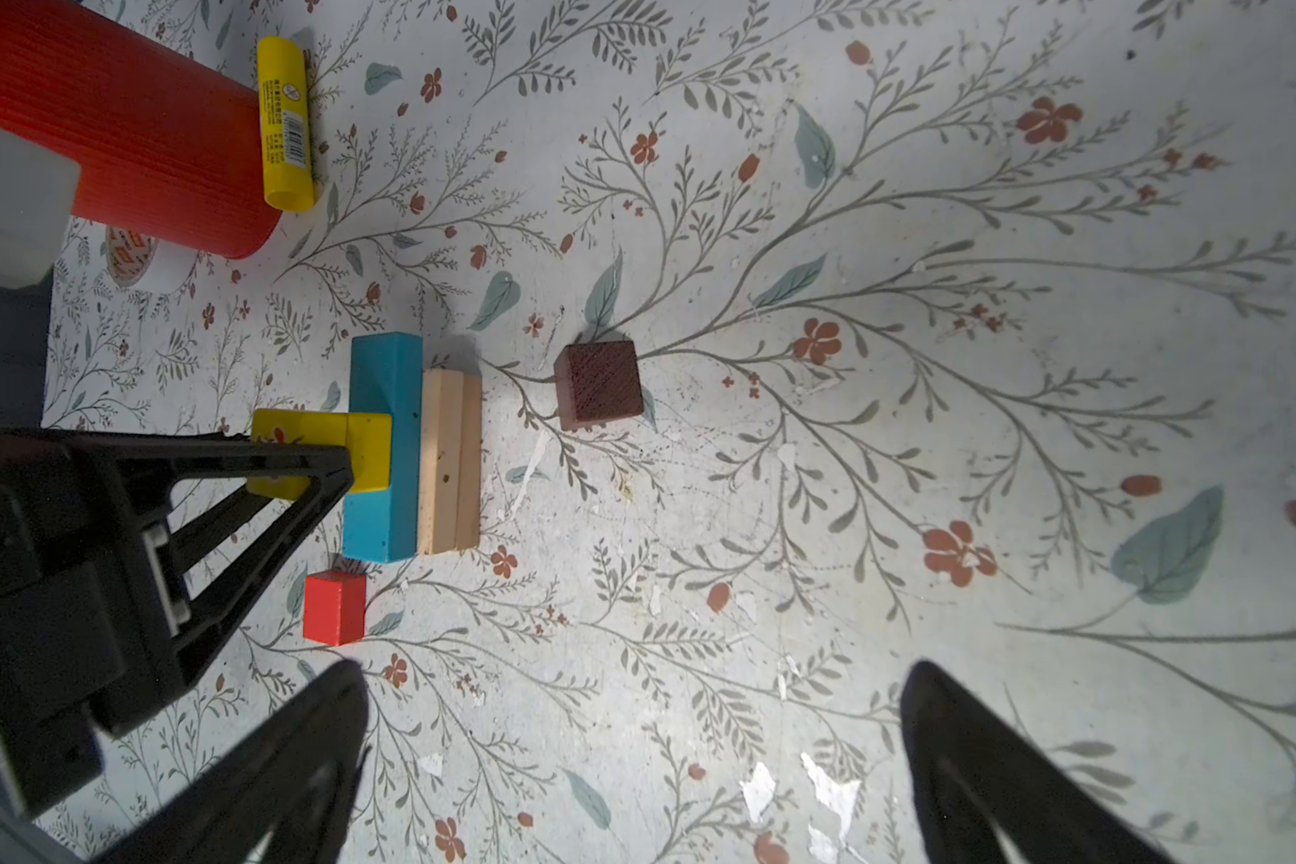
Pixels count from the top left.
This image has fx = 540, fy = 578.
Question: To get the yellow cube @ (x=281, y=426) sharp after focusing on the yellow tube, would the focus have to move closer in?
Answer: yes

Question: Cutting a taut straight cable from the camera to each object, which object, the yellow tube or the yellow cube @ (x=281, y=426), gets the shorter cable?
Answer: the yellow cube

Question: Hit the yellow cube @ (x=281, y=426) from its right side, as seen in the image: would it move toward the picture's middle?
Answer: no

